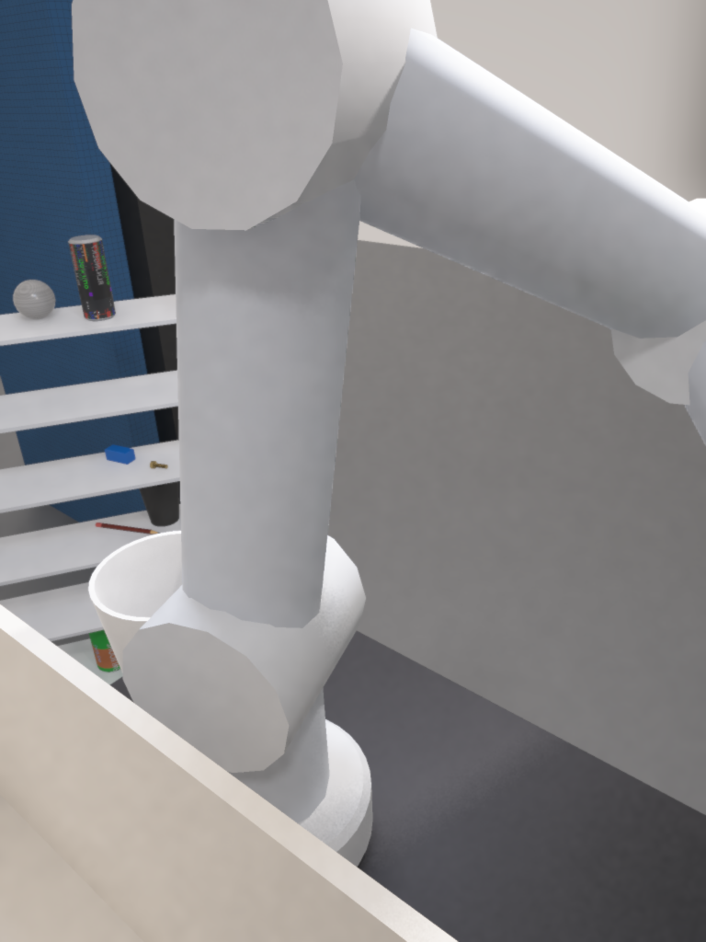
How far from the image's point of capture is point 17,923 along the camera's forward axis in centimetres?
37.4

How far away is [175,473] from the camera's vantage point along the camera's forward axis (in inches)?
55.96

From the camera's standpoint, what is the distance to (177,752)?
0.253 m

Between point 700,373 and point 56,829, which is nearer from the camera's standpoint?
point 700,373

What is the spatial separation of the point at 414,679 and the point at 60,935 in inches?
9.89

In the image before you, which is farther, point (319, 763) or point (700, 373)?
point (319, 763)

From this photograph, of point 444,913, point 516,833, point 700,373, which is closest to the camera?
point 700,373

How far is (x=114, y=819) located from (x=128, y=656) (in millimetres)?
67

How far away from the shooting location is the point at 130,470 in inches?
56.65

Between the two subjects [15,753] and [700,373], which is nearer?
[700,373]

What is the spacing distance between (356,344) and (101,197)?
6.510 ft

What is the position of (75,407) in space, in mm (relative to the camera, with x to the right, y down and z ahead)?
(-492, -113, 1340)

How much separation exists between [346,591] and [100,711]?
12.7 cm

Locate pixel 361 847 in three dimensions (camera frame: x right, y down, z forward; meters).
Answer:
(0.005, 0.196, 0.393)

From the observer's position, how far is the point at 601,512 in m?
2.090

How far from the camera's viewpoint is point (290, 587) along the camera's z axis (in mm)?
310

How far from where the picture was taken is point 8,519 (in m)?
2.187

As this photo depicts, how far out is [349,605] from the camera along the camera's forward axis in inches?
14.32

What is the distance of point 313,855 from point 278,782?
151mm

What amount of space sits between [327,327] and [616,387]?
2823 mm

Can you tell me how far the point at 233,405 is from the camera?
26.2 cm

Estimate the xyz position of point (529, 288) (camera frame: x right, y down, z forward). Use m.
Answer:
(0.072, -0.075, 0.309)

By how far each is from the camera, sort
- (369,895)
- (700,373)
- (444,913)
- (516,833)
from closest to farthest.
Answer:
(369,895) < (700,373) < (444,913) < (516,833)
